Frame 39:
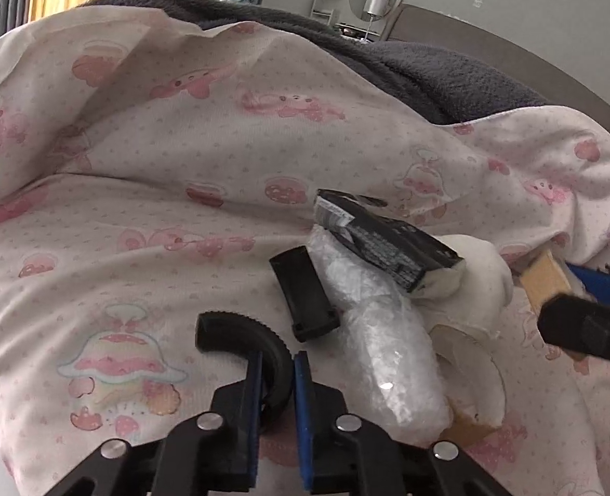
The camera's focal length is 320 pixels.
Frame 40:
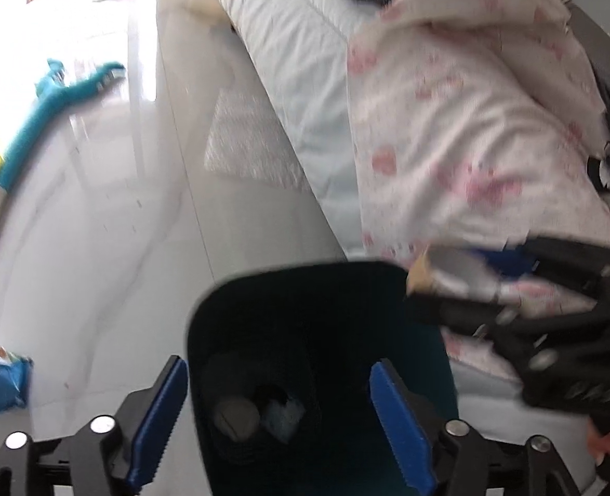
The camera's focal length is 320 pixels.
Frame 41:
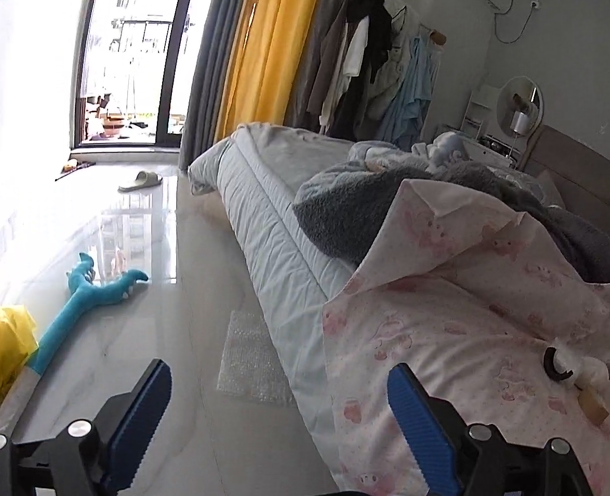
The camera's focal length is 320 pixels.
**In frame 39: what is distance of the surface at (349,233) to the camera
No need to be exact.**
It's roughly 14 centimeters from the lens.

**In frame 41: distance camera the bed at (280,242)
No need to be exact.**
60 centimeters from the camera.

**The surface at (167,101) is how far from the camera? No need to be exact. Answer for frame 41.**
The depth is 180 centimeters.

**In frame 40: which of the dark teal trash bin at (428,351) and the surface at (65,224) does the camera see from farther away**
The surface at (65,224), by depth.

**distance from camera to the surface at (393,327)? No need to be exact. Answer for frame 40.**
The depth is 33 centimeters.

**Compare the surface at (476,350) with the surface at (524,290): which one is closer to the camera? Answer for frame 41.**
The surface at (476,350) is closer to the camera.

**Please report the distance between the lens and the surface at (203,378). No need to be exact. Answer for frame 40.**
Its depth is about 42 centimeters.

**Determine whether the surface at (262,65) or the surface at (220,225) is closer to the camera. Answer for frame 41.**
The surface at (220,225) is closer.

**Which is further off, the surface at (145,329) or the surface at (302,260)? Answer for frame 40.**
The surface at (302,260).

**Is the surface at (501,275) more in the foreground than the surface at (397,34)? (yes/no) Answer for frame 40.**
Yes

